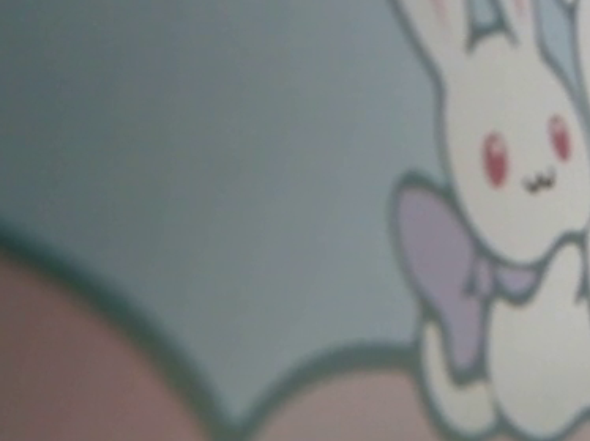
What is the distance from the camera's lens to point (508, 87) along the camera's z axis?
49 mm

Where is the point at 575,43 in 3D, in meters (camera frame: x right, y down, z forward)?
(0.025, -0.016, 0.054)

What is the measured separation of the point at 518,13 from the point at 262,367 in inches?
1.40

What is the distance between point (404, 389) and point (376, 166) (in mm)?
15

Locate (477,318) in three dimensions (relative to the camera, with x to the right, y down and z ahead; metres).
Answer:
(0.013, 0.007, 0.044)

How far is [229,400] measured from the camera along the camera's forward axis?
0.034m

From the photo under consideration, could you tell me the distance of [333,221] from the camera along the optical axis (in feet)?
0.126

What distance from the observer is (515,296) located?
47 mm

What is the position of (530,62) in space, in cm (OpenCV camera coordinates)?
(2.0, -1.3, 5.0)

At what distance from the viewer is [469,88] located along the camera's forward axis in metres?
0.046

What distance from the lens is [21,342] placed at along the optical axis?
29mm

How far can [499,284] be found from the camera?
0.046 meters

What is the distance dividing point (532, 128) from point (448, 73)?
0.010 meters

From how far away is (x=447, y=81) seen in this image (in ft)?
0.147

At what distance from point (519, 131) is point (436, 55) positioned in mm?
10

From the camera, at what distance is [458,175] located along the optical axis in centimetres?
4.5

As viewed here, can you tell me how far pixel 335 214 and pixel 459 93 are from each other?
15mm
